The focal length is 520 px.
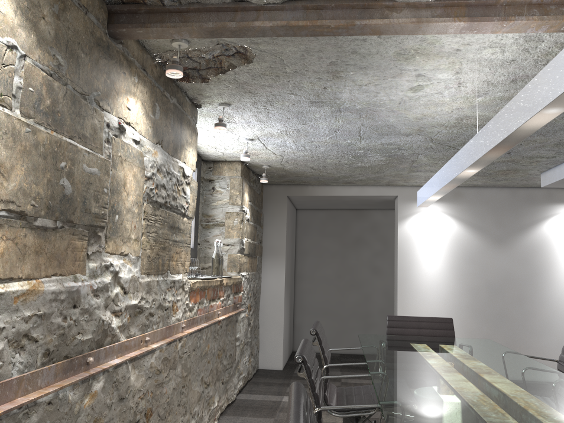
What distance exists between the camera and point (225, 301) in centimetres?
415

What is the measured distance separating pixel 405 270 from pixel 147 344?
13.5 ft

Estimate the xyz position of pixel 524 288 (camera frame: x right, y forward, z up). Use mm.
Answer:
(2703, 5819, -853)

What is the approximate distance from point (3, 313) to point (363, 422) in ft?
6.75

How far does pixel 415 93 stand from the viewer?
9.56 ft

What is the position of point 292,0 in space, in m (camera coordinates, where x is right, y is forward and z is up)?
(0.04, 1.97, 0.79)

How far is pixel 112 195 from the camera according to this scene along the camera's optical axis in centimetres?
208

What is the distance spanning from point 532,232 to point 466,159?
4.09m

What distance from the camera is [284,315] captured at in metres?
6.15

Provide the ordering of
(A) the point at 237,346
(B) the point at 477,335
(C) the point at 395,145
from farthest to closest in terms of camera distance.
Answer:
(B) the point at 477,335, (A) the point at 237,346, (C) the point at 395,145

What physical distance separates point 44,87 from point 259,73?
4.26 ft

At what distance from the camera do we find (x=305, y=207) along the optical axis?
24.0ft

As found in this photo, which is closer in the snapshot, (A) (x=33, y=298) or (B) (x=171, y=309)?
(A) (x=33, y=298)

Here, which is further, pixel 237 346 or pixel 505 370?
pixel 237 346

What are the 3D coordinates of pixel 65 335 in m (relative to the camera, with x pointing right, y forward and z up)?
(-0.71, 1.72, -0.41)

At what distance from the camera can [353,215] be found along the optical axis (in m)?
7.47

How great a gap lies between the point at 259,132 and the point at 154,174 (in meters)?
1.49

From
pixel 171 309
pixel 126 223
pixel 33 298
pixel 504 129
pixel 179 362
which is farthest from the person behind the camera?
pixel 179 362

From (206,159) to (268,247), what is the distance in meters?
1.66

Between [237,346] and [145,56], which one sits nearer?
[145,56]

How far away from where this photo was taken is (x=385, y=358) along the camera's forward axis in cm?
273

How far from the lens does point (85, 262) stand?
1.87 metres

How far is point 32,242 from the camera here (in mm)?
1544
